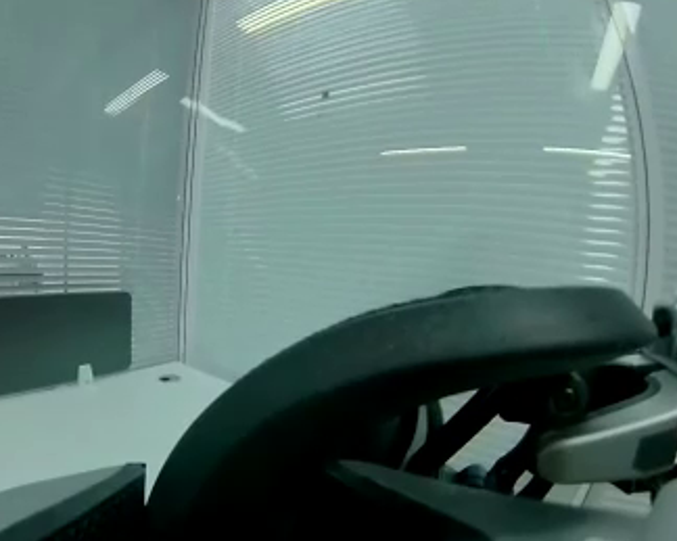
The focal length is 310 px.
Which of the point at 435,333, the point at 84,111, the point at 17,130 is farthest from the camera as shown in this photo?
the point at 84,111

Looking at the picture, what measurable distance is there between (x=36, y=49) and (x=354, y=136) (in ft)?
2.84

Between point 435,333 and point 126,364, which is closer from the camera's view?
point 435,333

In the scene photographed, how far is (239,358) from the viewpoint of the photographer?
882 millimetres

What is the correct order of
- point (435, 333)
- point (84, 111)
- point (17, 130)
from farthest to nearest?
point (84, 111) → point (17, 130) → point (435, 333)

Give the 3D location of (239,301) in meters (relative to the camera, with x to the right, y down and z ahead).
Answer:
(-0.287, 0.090, 0.892)

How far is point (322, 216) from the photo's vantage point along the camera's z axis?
2.637 feet

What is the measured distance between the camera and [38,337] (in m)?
0.52

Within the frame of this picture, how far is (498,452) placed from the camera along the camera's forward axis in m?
0.61

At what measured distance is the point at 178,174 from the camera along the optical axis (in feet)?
3.17

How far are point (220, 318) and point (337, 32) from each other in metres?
0.90

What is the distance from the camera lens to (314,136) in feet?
2.69

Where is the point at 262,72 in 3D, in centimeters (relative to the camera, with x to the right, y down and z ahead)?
(-19.7, -61.7, 89.3)

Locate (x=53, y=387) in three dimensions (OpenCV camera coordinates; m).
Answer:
(-0.711, 0.290, 0.546)

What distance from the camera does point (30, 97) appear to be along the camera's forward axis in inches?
20.00

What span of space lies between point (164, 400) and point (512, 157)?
96.6 centimetres

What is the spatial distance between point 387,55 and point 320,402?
2.939ft

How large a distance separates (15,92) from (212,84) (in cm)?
63.5

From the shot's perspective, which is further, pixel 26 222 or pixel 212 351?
pixel 212 351

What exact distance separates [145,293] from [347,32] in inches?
37.87

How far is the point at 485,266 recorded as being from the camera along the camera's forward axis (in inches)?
26.06

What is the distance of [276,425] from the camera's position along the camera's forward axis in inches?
2.60

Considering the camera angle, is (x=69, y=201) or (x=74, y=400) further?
(x=69, y=201)
